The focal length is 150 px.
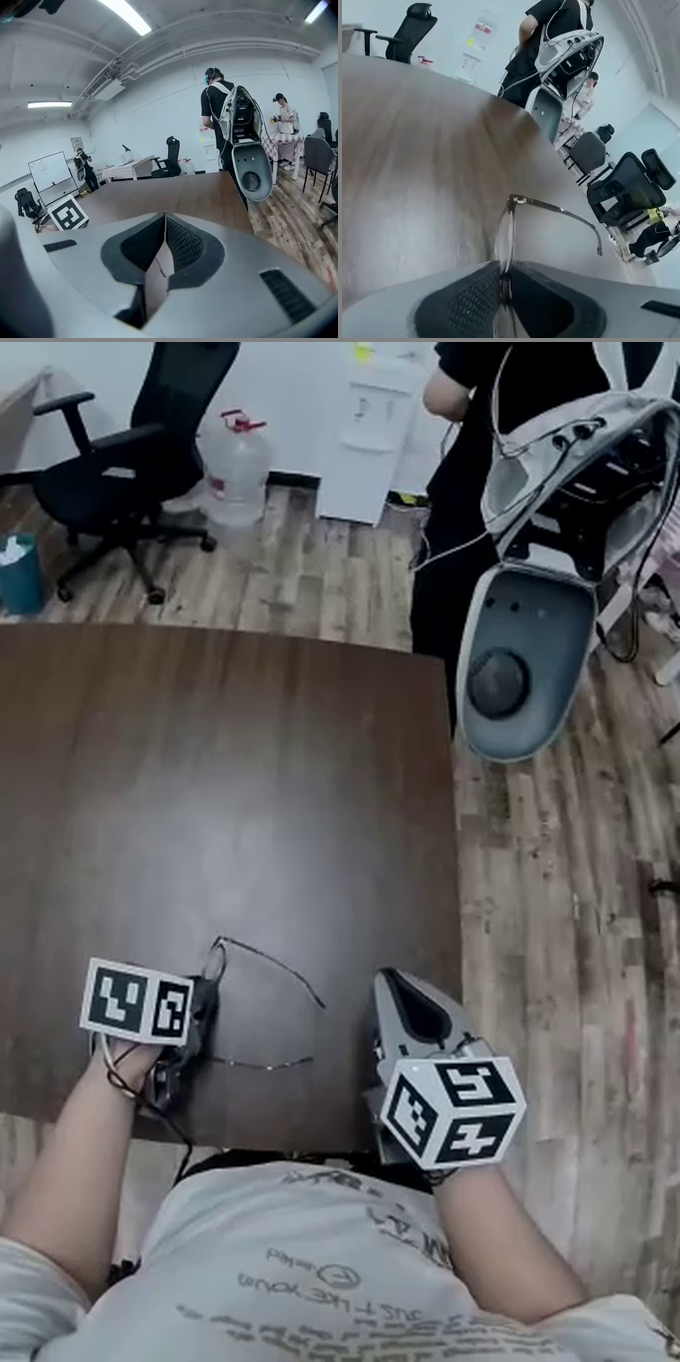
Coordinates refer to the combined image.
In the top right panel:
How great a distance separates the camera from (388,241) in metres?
0.102

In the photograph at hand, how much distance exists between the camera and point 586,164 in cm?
171.2

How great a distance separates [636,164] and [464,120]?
1.290 meters

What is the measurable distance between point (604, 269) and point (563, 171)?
273mm

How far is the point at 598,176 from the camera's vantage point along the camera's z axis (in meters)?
1.554

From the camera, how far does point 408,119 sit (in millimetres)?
224

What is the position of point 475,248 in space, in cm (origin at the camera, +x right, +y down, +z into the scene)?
(-3.8, 8.5, 14.5)

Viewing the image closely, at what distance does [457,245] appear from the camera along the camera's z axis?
137 mm

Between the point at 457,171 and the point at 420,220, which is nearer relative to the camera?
the point at 420,220

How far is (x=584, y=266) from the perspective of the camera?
21.0 cm

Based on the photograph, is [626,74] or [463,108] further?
[626,74]

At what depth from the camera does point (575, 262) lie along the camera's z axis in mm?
208

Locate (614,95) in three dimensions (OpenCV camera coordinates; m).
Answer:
(2.254, -1.643, 2.817)

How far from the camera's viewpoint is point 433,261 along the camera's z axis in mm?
114

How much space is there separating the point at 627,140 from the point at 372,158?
4.429 meters

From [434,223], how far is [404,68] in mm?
491

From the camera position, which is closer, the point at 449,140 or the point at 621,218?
the point at 449,140

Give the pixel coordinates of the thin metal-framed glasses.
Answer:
(506, 234)
